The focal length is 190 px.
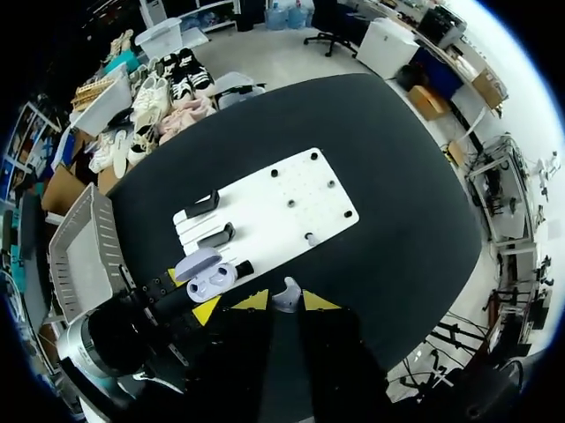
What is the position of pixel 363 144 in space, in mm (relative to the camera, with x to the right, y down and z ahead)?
(164, -164, 351)

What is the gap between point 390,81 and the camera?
4.700 feet

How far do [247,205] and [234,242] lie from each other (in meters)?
0.065

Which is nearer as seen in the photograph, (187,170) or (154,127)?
(187,170)

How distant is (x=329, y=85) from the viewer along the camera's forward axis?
38.1 cm

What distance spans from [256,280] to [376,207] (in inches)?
10.13

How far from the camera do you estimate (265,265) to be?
0.958ft

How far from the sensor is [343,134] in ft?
1.155

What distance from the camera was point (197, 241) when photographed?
265mm

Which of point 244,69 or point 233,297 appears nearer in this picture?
point 233,297

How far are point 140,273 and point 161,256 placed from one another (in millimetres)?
71

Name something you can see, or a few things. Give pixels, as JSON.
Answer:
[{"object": "small pale earbud", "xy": [285, 293]}]

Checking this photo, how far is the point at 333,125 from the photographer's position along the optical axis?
35.4cm

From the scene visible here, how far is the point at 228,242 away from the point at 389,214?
0.306 meters

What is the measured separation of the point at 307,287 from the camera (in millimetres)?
297

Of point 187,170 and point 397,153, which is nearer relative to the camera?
point 187,170

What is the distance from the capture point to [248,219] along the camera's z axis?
30.2cm

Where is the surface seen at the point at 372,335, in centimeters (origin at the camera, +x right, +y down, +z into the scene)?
(17.1, 22.6, 28.8)
